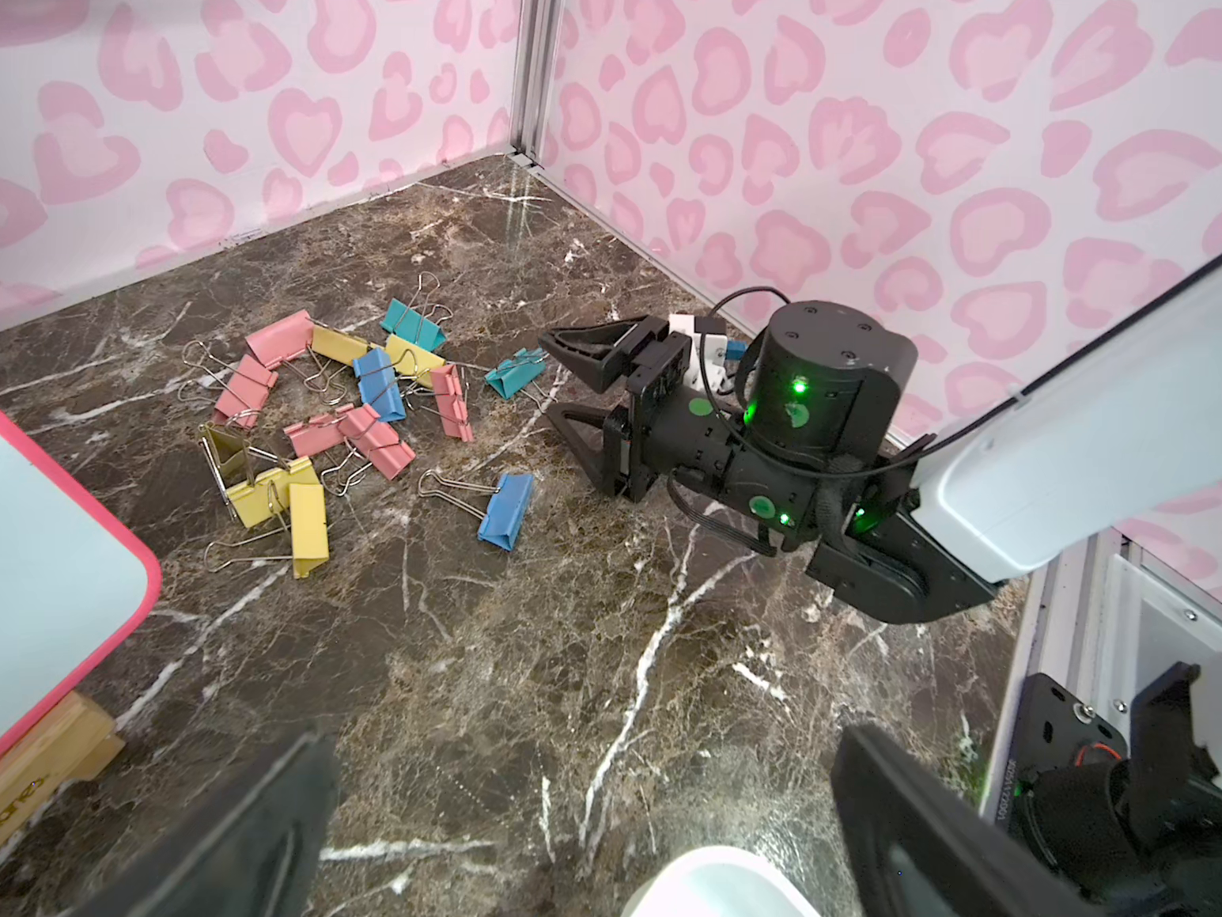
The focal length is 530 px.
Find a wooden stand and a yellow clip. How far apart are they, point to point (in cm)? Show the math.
Wooden stand: at (71, 746), depth ≈ 22.4 cm
Yellow clip: at (308, 505), depth ≈ 33.6 cm
Difference in the image plane ≈ 9.5 cm
Depth difference = 33.6 − 22.4 = 11.2 cm
Distance = √(difference in the image plane² + depth difference²) = √(9.5² + 11.2²) = 14.7 cm
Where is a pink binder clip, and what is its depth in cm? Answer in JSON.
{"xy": [372, 433], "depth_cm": 37.2}
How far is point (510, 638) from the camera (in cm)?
34.1
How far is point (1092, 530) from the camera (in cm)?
20.7
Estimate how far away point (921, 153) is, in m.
0.474
